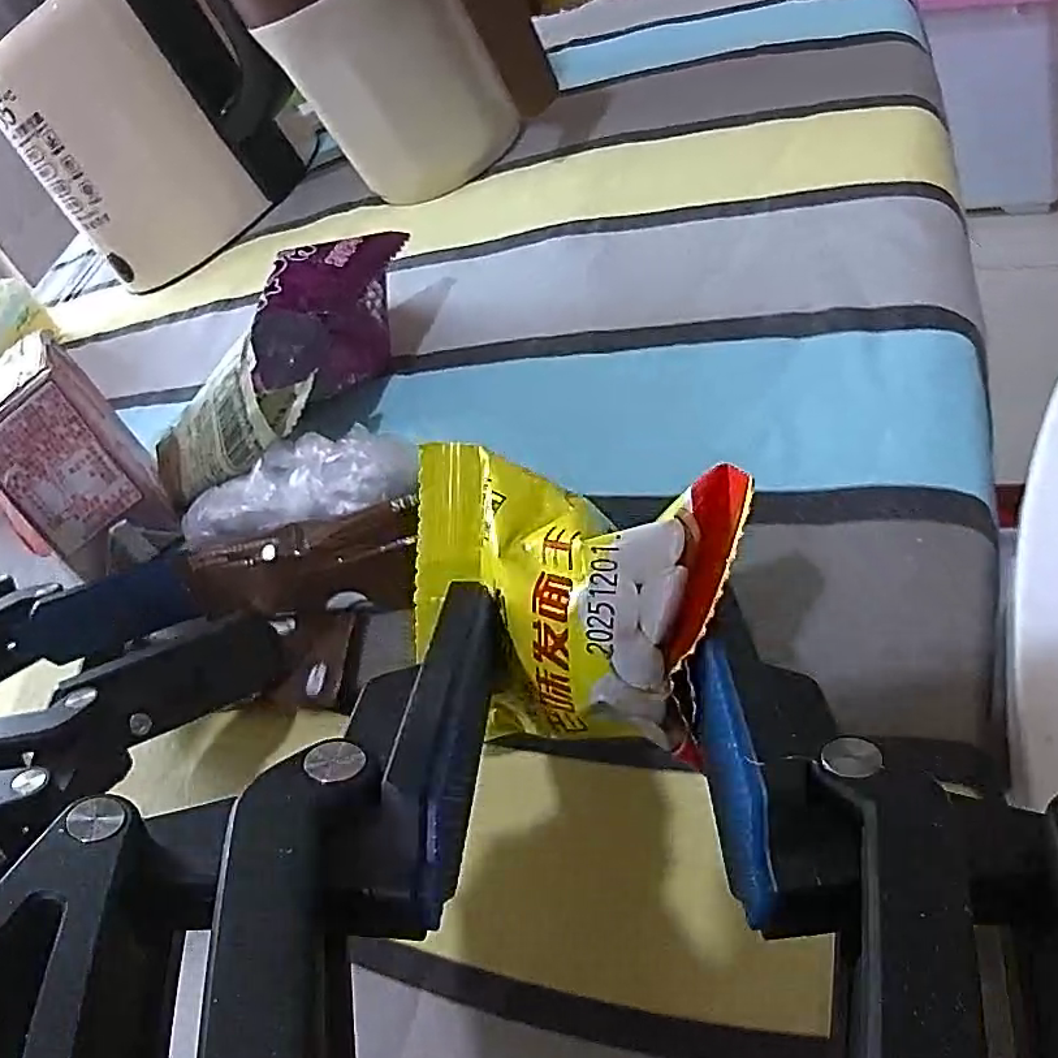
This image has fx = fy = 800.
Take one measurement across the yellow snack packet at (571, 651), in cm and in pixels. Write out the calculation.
True span ≈ 3.7 cm
Edge pixels: (565, 736), (584, 499)
Apparent span = √((584 − 565)² + (736 − 499)²) = 238 px
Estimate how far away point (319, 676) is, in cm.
16.8
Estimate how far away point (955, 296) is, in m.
0.181
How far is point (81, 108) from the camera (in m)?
0.305
